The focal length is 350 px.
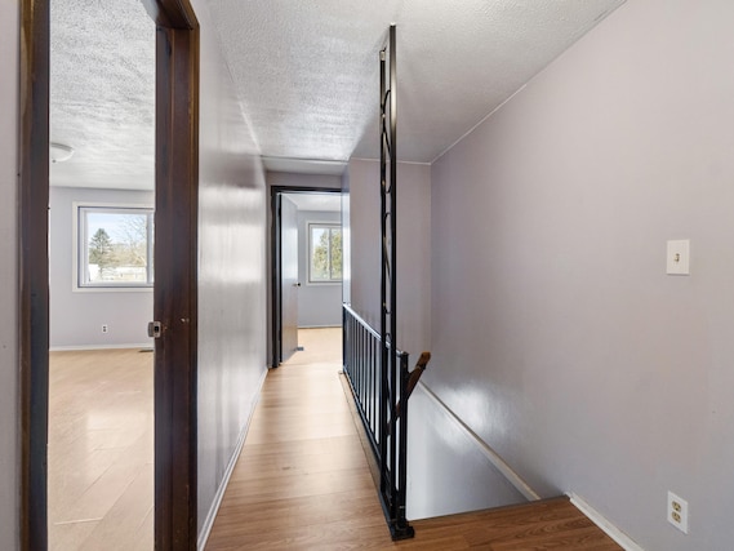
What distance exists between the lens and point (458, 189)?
2.96 m

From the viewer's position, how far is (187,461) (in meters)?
1.32

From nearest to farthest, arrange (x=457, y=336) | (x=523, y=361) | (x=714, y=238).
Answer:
(x=714, y=238) → (x=523, y=361) → (x=457, y=336)

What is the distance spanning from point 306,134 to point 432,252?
5.30 ft

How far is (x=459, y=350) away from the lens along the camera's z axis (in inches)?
114

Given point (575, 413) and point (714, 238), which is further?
point (575, 413)

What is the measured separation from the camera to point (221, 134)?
1.80 m

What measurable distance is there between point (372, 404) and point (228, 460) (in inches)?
35.6

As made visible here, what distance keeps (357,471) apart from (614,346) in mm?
1456

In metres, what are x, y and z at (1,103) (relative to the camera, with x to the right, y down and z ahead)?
(-0.54, -0.26, 0.55)

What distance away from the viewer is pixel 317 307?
6.89 m

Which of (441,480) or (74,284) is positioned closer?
(441,480)

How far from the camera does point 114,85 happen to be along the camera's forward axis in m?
2.20

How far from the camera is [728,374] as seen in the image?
1045 mm

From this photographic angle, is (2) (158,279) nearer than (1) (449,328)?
Yes

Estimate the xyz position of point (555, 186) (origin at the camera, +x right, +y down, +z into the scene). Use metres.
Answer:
(0.99, -0.46, 1.79)

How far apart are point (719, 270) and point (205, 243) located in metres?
1.86

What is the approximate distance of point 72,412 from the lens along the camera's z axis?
2.90 m

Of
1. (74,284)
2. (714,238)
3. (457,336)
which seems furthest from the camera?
(74,284)

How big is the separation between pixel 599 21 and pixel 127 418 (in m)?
3.84

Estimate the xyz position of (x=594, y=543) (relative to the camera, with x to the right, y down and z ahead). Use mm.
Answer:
(930, 1095, 1393)

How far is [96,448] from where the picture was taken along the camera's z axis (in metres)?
2.33

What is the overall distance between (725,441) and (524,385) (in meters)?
1.01
